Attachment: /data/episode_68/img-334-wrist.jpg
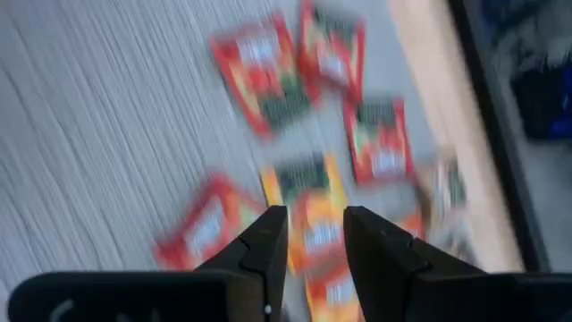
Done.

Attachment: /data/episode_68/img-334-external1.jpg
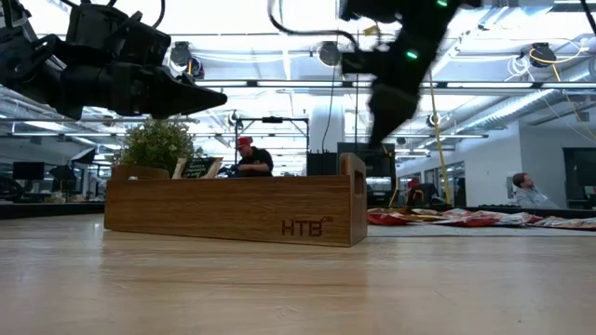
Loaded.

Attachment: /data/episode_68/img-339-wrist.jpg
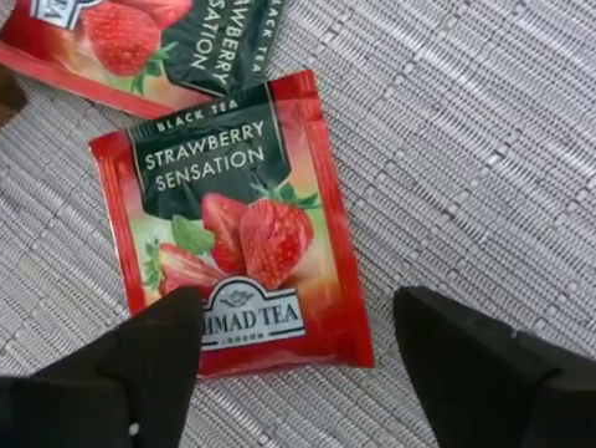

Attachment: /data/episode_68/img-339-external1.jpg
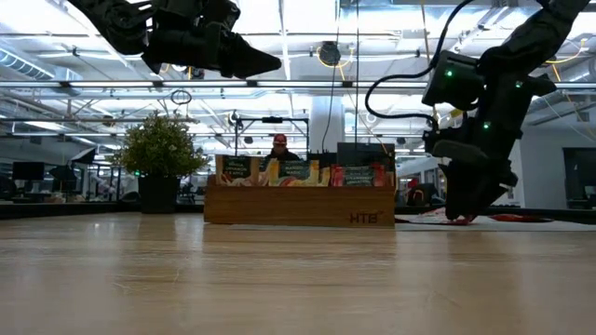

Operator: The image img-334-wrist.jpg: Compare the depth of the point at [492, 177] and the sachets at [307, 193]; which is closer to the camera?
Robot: The sachets at [307, 193].
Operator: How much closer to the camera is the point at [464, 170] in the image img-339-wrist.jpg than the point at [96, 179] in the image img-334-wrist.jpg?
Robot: 1.8 inches.
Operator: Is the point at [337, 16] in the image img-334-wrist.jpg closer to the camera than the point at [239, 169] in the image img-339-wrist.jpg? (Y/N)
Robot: N.
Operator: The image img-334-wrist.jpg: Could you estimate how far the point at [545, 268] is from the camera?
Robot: 12.5 inches.
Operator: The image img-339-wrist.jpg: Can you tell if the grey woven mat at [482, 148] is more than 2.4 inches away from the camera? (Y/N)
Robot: Y.
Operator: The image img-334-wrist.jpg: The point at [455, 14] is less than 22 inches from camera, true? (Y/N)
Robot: Y.
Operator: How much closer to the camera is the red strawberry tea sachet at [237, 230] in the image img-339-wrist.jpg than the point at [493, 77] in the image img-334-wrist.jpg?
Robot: 8.0 inches.
